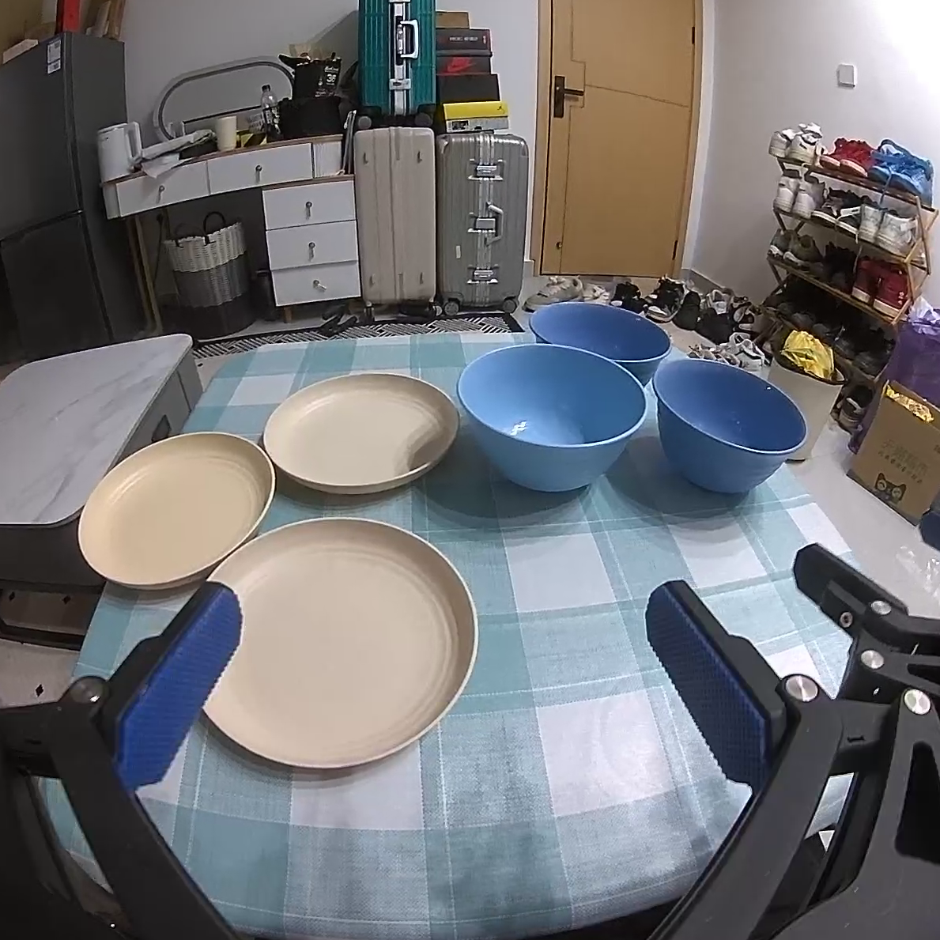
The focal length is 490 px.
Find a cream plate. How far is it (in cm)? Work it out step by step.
Pixel: (353, 433)
Edge pixels: (264, 433), (456, 433)
Size in the image = 456 - 264 = 192 px
Physical size ≈ 19.0 cm
Depth = focal length * physical size / size in the image = 490 * 19.0 / 192 = 48.5 cm
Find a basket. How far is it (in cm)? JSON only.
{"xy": [204, 251], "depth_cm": 154.0}
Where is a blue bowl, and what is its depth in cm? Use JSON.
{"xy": [556, 415], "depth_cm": 47.5}
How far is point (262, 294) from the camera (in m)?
1.828
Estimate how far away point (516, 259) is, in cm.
177.8
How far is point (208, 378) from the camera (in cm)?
148.3
